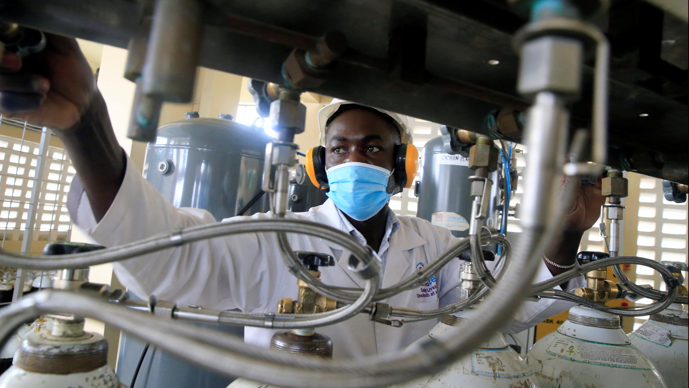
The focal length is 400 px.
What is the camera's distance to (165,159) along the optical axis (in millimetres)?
1324

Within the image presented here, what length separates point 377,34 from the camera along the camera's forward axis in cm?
40

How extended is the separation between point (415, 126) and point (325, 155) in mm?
1768

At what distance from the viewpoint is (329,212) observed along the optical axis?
109 cm

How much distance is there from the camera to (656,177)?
65 centimetres

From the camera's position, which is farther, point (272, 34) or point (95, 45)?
point (95, 45)

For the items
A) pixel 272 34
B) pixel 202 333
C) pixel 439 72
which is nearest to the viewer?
pixel 202 333

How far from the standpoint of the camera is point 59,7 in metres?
0.34

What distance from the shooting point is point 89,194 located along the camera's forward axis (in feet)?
1.91

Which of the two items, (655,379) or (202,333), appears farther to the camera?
(655,379)

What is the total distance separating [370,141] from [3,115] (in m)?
0.73

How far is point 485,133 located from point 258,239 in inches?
22.9

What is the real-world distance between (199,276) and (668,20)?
791mm

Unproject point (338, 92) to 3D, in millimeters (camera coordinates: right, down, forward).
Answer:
(-7, -112, 446)

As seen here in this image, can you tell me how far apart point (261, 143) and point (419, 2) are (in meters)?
1.17

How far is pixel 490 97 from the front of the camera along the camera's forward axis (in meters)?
0.45

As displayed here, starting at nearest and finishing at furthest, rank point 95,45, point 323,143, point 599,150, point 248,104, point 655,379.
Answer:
point 599,150, point 655,379, point 323,143, point 95,45, point 248,104

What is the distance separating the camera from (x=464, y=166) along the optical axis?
1.58 m

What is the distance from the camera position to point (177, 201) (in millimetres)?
1289

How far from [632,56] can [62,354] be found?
61 centimetres

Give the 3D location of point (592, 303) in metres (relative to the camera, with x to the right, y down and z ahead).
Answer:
(0.43, 0.19, 0.70)

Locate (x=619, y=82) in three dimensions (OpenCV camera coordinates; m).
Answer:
(0.27, -0.11, 0.39)

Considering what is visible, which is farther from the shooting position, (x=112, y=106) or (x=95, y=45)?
(x=95, y=45)
